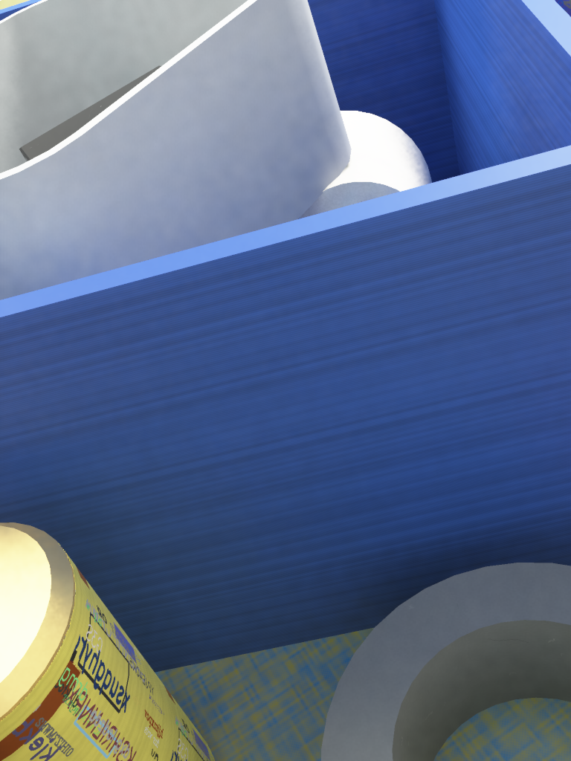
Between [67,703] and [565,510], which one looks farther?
[565,510]

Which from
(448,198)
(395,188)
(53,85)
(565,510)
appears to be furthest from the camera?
(53,85)

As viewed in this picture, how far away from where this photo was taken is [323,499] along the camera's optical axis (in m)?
0.26

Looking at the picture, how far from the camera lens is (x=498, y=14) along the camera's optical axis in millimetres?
303

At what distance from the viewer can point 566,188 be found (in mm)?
194

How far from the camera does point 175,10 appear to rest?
1.172 feet

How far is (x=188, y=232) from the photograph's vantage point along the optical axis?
10.66 inches

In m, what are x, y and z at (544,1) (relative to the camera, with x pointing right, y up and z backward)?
(0.081, 0.119, -0.261)

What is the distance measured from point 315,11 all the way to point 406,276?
0.962 ft

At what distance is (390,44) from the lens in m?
0.46

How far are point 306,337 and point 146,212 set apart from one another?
7.3 cm

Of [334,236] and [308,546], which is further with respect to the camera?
[308,546]

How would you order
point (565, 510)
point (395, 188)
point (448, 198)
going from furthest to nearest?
point (395, 188), point (565, 510), point (448, 198)

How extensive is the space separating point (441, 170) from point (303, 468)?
31.6 cm

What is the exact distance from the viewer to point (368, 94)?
18.77 inches

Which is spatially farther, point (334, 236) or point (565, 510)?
point (565, 510)

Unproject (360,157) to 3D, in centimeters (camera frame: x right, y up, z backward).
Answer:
(3.1, 9.2, -34.4)

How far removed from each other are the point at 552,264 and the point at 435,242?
3.1 cm

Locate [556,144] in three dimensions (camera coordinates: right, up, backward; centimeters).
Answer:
(8.7, 7.5, -26.7)

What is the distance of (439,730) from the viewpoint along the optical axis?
266mm

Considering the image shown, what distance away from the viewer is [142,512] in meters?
0.26

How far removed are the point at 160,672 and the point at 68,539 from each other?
0.278ft

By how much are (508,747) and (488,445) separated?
0.327ft
